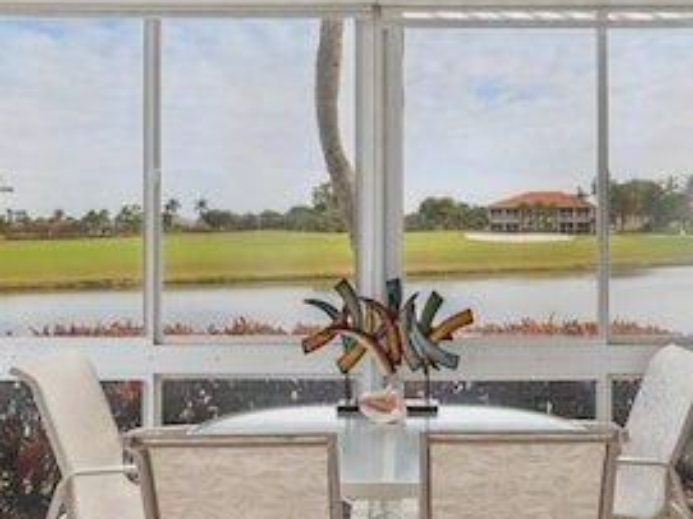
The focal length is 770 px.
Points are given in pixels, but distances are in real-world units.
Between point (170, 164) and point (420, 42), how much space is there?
1173 mm

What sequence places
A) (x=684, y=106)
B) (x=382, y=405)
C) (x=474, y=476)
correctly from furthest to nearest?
(x=684, y=106), (x=382, y=405), (x=474, y=476)

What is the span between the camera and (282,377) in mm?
3292

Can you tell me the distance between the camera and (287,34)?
3.23m

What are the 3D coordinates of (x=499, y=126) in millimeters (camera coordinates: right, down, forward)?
(656, -565, 3208)

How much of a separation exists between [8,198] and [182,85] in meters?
0.88

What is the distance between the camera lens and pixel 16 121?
3.36 meters

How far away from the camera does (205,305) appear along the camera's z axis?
3.35m

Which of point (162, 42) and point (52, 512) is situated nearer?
point (52, 512)

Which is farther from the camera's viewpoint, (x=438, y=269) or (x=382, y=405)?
(x=438, y=269)

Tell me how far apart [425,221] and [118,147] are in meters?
1.33

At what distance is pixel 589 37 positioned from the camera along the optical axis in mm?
3146

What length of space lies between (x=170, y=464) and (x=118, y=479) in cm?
112

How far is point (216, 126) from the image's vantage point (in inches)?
129

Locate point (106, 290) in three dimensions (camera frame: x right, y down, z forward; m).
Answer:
(-1.00, 0.12, 3.37)

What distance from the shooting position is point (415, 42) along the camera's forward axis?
3198 mm

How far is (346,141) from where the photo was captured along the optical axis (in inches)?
127

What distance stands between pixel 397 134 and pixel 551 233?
0.77m

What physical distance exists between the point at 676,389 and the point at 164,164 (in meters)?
2.22

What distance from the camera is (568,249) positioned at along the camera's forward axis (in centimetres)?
322

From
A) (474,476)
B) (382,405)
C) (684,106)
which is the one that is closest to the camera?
(474,476)

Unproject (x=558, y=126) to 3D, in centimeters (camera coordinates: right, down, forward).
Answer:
(91, -57, 319)

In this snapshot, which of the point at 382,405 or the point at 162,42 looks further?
the point at 162,42
